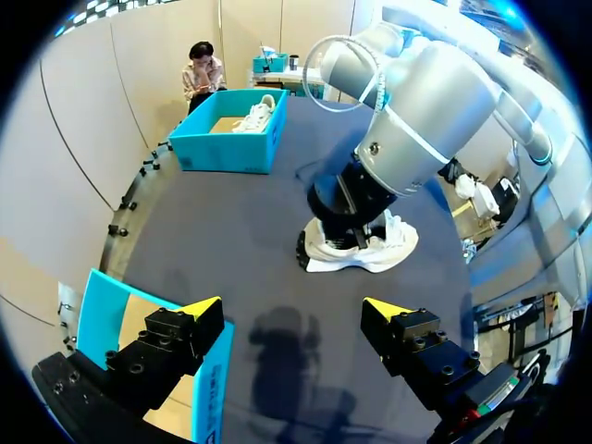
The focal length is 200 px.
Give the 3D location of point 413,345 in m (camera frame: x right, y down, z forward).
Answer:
(0.048, 0.048, 0.057)

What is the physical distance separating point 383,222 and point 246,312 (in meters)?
0.326

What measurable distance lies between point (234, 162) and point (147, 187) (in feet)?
5.553

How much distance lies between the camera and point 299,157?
23.75 inches

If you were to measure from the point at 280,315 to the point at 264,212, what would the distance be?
0.251 m

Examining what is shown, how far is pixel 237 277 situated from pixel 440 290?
0.509 meters

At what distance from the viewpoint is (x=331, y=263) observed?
38.0cm

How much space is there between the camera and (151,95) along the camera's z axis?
4.381 ft

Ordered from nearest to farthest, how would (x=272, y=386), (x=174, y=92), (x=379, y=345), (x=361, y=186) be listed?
(x=379, y=345) < (x=361, y=186) < (x=272, y=386) < (x=174, y=92)

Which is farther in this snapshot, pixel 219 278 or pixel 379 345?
pixel 219 278

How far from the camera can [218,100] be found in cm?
66.1

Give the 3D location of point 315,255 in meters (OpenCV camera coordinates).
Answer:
(0.042, 0.055, 0.365)

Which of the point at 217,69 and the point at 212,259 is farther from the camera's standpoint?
the point at 217,69

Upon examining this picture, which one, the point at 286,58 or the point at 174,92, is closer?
the point at 286,58

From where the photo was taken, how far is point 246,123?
1.793ft

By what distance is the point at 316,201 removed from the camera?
25.3 cm

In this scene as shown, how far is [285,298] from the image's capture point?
37.7 centimetres

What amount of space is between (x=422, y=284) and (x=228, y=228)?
501 mm

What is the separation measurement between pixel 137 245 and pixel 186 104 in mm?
2609

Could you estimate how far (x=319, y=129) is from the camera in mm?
707

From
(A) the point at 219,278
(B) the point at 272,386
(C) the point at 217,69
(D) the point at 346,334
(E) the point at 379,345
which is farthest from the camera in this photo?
(C) the point at 217,69

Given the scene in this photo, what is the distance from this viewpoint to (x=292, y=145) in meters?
0.638

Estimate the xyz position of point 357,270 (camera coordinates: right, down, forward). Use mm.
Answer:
(143, 98, 415)
